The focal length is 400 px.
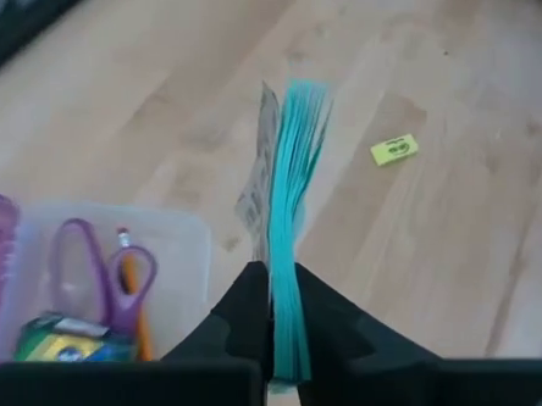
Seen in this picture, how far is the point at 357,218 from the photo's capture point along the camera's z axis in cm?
36.7

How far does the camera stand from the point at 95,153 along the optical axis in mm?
322

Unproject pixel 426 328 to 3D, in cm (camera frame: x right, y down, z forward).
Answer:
(13.3, 10.9, 34.7)

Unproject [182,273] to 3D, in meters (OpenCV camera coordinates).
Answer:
(-0.070, 0.056, 0.307)

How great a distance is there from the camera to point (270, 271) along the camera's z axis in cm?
9.6

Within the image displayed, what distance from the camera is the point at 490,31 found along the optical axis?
1.679ft

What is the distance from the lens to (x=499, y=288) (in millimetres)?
382

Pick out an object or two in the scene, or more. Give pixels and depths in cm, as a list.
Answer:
- yellow-green crayon box [64, 344]: 22.8 cm
- orange pencil [132, 283]: 28.7 cm

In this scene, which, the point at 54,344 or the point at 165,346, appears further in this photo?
the point at 165,346

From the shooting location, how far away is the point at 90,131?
327 mm

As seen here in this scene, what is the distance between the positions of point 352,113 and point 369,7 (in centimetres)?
15.2

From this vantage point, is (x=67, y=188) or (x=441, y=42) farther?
(x=441, y=42)

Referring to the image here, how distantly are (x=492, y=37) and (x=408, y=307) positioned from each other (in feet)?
1.205

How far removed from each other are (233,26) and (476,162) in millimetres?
290

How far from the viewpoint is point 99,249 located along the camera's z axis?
29.1 centimetres

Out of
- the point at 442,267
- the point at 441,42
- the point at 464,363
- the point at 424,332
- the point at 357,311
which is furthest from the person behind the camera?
the point at 441,42

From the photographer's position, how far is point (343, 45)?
43.9cm

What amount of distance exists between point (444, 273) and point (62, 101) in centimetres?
37.3
